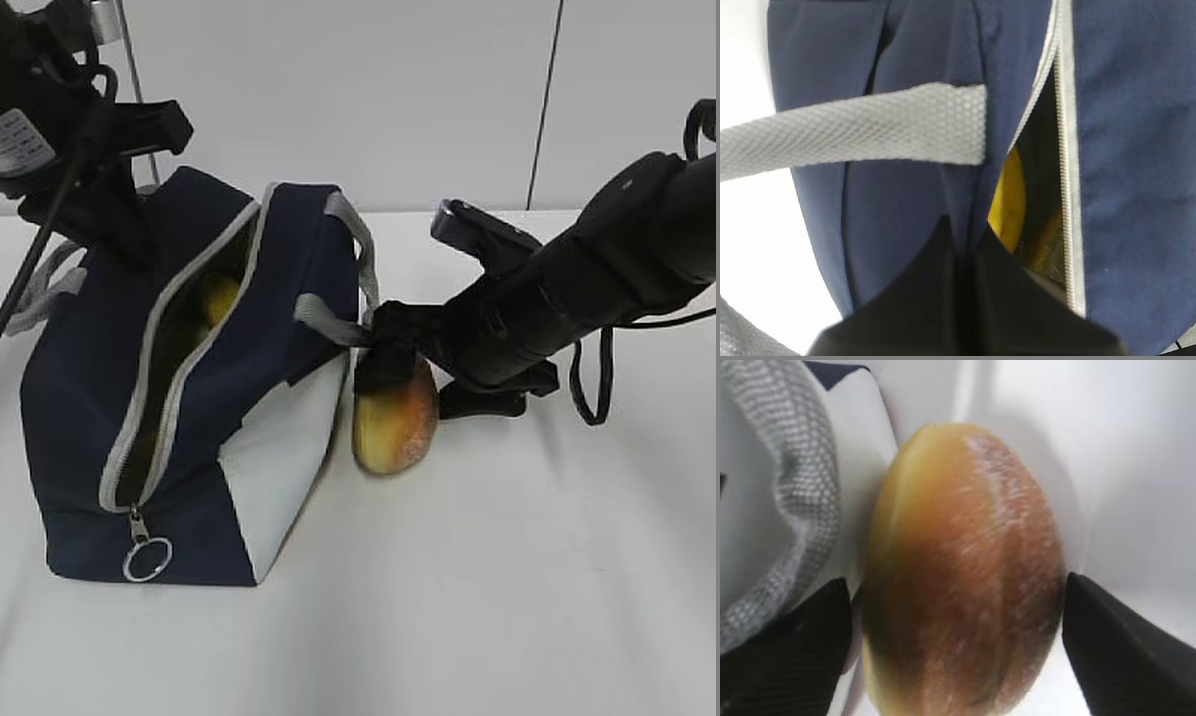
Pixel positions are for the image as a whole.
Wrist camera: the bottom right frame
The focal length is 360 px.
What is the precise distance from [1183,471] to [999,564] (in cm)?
7.5

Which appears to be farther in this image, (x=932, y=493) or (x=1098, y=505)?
(x=1098, y=505)

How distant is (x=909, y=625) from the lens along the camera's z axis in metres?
0.098

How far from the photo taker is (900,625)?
10.0cm

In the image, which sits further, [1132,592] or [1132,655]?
[1132,592]

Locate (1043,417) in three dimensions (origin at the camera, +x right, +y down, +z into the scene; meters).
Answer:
(0.034, -0.044, 0.150)

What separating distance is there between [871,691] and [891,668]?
17 mm

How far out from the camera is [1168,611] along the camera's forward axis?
12.8 centimetres

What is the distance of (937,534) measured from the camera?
0.098 m

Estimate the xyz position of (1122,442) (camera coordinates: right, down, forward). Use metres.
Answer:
(0.059, -0.030, 0.134)

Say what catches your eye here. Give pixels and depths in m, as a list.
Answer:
- bread [966,583]: 0.096 m

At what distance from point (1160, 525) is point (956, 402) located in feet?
0.339

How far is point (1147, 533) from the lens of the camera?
0.430ft

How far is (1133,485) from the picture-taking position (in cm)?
13.3

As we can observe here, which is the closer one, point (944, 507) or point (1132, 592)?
point (944, 507)

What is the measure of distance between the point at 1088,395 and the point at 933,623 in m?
0.103

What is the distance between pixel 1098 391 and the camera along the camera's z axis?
5.41 inches

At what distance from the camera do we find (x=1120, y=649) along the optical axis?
0.083 meters
